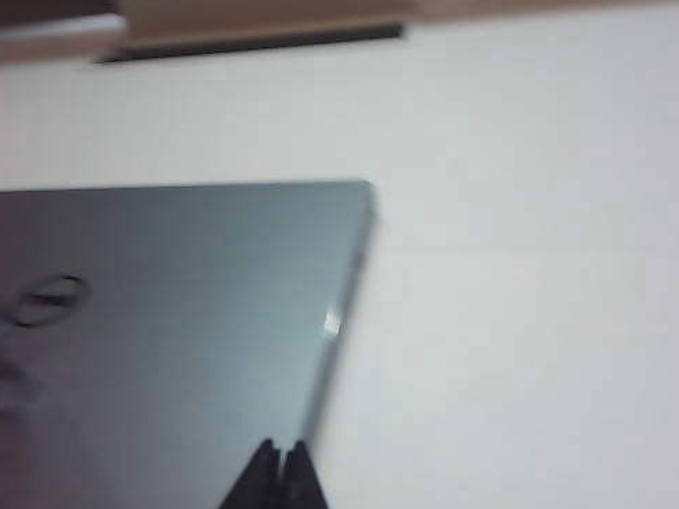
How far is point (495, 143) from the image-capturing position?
43.3 centimetres

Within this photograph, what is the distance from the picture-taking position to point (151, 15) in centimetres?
76.7

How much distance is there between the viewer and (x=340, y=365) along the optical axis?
296 millimetres

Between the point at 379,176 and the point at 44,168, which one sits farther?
the point at 44,168

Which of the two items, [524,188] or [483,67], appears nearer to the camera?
[524,188]

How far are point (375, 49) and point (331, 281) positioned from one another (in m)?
0.377

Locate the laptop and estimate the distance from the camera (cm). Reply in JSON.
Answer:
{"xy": [169, 334], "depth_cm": 30.5}

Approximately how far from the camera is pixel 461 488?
23.8 cm

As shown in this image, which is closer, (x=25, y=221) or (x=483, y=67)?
(x=25, y=221)

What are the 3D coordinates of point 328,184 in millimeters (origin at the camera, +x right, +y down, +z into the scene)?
(-7, -43, 385)

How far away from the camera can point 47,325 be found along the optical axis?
32.6cm

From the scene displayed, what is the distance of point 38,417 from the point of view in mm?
277

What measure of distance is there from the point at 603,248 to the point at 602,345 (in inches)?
2.71

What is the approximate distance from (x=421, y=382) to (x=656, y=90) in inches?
12.27

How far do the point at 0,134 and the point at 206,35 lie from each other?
26.9 cm

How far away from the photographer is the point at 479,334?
0.296m

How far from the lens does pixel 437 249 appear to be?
35.1cm

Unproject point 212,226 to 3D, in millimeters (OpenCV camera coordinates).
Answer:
(-75, -17, 372)
